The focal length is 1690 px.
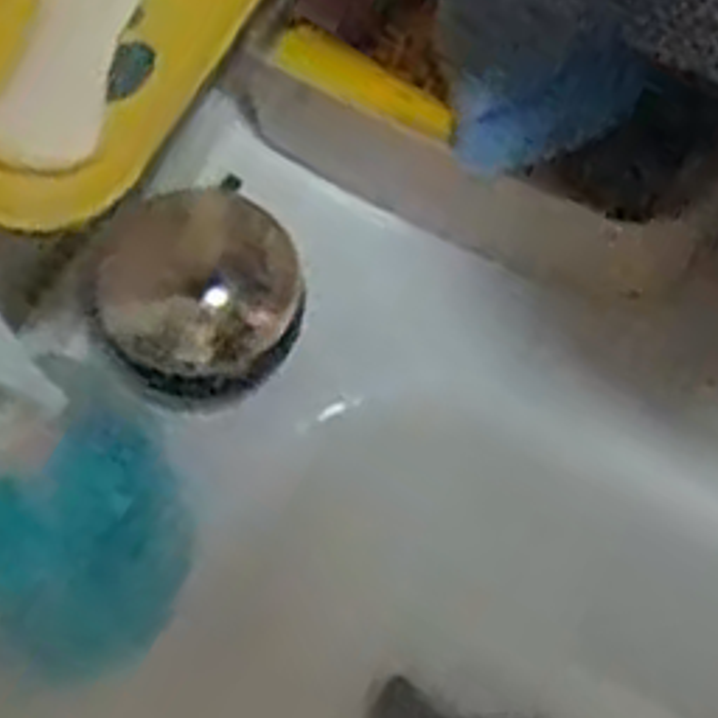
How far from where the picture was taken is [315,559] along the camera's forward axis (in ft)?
2.11

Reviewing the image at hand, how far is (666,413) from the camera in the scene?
0.64 metres

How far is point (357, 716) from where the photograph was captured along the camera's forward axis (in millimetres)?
649

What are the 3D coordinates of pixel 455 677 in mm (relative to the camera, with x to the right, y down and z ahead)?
(37, 119, 646)

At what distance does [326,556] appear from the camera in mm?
643

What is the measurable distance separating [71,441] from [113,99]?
10.8cm

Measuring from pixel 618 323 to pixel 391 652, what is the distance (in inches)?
5.94

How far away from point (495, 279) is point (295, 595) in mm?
143

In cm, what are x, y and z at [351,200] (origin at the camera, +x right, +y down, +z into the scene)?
(-0.3, -6.3, 67.5)

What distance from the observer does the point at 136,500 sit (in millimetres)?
549

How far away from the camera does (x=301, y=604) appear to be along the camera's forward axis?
0.65 metres

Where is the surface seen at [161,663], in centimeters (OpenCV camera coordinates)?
(-7.3, 11.2, 64.5)

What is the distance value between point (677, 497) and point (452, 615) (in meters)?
0.10

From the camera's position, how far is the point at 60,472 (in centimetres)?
54.2

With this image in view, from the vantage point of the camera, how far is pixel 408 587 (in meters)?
0.64

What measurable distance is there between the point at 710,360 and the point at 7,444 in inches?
10.82

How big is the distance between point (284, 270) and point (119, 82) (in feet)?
0.42

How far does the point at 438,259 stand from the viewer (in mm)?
666
